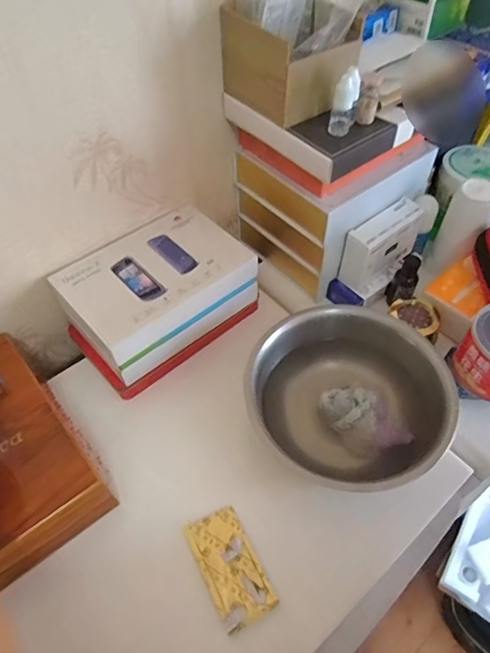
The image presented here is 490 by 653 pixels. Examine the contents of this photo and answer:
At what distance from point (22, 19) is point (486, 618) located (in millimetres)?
1293

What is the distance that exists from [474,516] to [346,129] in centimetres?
103.0

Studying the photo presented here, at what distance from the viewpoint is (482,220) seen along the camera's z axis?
1.859ft

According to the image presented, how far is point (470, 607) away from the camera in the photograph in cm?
99.5

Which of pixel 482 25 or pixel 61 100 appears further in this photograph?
pixel 482 25

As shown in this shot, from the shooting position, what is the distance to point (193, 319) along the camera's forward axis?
1.628ft

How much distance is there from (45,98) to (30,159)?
5.4 cm

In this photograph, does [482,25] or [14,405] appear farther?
[482,25]

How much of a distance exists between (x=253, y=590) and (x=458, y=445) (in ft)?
0.89

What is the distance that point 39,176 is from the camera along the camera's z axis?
44.2 centimetres

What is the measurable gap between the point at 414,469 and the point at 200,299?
0.895 feet

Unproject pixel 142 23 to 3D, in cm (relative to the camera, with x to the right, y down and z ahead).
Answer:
(-8.9, -26.5, 42.1)

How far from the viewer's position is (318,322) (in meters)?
0.51

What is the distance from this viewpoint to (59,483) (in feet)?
1.33

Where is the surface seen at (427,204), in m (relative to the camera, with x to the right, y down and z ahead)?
(0.243, -0.161, 0.602)

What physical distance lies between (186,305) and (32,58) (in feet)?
0.79

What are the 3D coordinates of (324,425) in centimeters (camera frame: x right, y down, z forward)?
(8.5, 10.6, 47.7)

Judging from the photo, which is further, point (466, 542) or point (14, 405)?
point (466, 542)

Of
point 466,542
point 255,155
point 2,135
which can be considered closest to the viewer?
point 2,135

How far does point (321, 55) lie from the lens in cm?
45.3

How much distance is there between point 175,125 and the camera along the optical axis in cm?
51.0

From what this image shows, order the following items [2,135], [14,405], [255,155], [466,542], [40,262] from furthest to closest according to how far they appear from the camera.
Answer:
[466,542] > [255,155] > [40,262] > [14,405] > [2,135]

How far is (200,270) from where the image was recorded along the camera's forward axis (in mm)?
510
